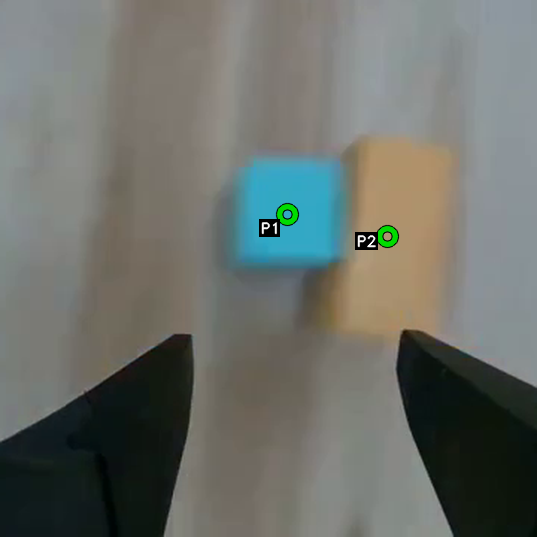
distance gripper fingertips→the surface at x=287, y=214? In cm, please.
4.6 cm

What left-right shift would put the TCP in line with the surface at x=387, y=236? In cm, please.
right 2.9 cm

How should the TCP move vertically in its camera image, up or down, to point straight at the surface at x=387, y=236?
up

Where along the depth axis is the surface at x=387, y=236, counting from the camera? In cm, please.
14.2 cm

